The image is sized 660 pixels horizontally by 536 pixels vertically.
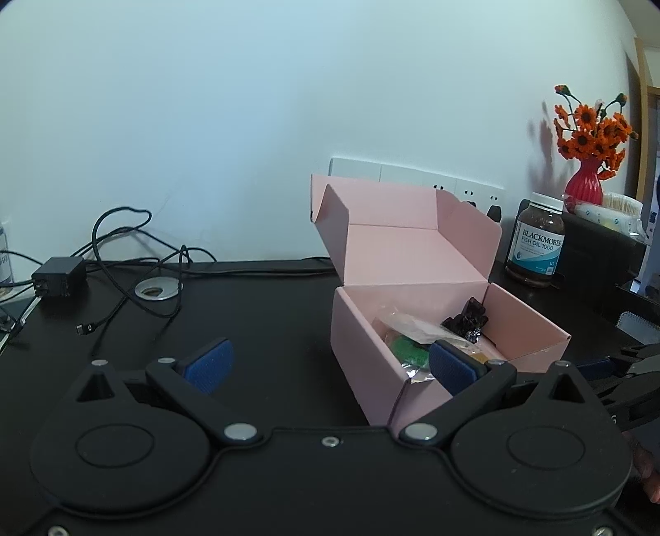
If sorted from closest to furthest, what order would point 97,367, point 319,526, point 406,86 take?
1. point 319,526
2. point 97,367
3. point 406,86

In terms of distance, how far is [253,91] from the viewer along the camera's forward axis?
0.375 metres

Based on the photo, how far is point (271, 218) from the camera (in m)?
0.449

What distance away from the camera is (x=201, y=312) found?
291 mm

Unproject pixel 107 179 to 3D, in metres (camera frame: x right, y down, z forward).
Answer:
(-0.314, -0.125, 0.337)

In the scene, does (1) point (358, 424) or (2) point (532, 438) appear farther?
(1) point (358, 424)

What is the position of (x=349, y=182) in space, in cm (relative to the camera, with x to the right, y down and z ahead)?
(2.2, -9.8, 34.4)

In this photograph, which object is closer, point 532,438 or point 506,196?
point 532,438

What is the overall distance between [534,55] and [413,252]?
721 mm

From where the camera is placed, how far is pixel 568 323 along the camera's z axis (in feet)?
1.146

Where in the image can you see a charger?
[60, 277]

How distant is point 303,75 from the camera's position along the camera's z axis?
391 mm

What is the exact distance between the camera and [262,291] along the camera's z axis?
1.163 ft

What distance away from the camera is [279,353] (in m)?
0.250

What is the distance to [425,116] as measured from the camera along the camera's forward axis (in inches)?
18.95

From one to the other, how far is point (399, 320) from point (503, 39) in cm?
70.1

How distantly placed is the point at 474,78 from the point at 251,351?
0.629m

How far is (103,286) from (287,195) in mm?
287
